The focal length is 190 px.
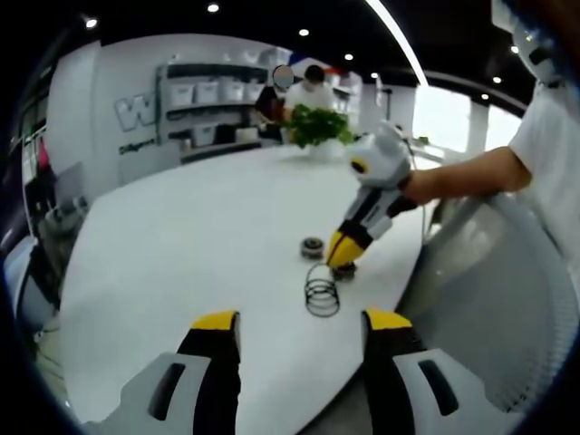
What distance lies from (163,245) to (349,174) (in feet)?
2.336

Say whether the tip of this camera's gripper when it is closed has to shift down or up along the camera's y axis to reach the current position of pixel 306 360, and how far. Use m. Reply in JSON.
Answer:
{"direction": "down", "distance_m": 0.087}

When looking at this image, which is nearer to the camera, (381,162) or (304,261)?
(381,162)

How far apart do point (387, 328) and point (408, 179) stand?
21.1cm

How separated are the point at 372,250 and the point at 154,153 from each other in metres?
1.259

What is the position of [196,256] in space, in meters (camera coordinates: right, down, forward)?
(-0.177, 0.060, 0.306)

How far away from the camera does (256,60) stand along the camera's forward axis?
1.845m

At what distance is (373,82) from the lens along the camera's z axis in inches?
154.74

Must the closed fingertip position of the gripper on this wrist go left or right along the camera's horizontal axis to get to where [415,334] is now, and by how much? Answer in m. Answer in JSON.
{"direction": "right", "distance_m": 0.055}

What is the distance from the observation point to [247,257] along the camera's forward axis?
0.313 metres

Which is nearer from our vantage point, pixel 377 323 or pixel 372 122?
pixel 377 323

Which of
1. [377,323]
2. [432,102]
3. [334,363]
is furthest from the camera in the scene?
[432,102]

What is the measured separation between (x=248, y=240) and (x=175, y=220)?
0.221 meters

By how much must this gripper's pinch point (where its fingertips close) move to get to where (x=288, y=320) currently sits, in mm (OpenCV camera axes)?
(-13, 60, 99)

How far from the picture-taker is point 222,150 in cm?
255.6

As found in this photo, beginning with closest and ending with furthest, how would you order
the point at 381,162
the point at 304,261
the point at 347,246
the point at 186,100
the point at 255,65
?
the point at 381,162 < the point at 347,246 < the point at 304,261 < the point at 186,100 < the point at 255,65

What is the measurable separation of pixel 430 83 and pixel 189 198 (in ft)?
19.151

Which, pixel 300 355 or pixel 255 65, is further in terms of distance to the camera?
pixel 255 65

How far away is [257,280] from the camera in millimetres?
271

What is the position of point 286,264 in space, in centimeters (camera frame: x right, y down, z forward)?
(-1.5, 6.5, 30.4)

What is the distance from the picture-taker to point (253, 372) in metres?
0.152

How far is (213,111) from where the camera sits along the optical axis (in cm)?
222.6

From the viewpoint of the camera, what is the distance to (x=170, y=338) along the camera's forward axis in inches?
6.62

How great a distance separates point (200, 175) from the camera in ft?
2.473

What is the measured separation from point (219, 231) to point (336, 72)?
464.3cm

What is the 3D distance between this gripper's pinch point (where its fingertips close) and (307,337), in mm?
107

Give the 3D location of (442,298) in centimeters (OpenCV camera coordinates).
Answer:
(22.4, 11.5, 21.7)
